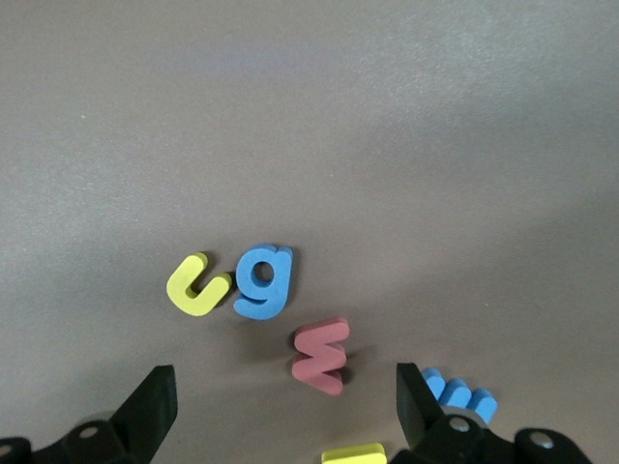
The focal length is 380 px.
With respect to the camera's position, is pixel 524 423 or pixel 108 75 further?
pixel 524 423

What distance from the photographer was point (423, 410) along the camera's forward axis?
115mm

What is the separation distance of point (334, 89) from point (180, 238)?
0.095 meters

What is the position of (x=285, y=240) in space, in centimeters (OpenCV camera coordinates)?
(-1.2, 0.3, 17.0)

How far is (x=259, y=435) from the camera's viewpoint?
0.612ft

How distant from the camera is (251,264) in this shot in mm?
163

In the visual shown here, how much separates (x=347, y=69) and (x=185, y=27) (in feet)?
0.230

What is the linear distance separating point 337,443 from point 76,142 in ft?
0.616

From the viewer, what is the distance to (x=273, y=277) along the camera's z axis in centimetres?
17.2

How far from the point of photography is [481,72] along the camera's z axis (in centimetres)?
15.7

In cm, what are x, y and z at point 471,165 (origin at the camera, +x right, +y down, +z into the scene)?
(7.0, -3.0, 16.4)

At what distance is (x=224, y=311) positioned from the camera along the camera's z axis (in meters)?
0.176

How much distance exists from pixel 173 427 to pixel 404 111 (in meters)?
0.187

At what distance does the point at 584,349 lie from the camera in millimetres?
178

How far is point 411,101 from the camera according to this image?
160mm

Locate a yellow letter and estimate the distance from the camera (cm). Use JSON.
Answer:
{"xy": [181, 288], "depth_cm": 16.6}
